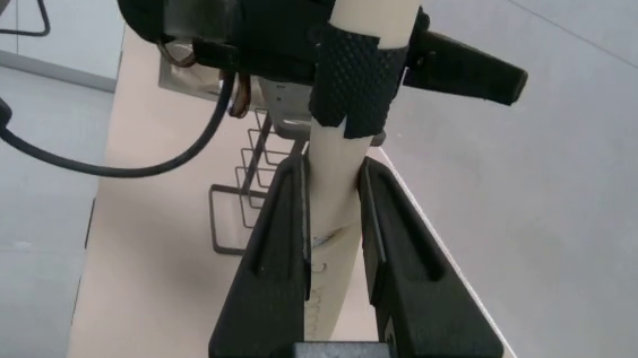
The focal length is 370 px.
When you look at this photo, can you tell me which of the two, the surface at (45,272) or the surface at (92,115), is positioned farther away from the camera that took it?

the surface at (92,115)

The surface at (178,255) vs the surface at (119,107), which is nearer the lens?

the surface at (178,255)

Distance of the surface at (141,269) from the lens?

42.7 centimetres

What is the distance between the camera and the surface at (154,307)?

40.0 centimetres

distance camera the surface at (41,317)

104.9 centimetres

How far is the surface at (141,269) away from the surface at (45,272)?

101.2 centimetres

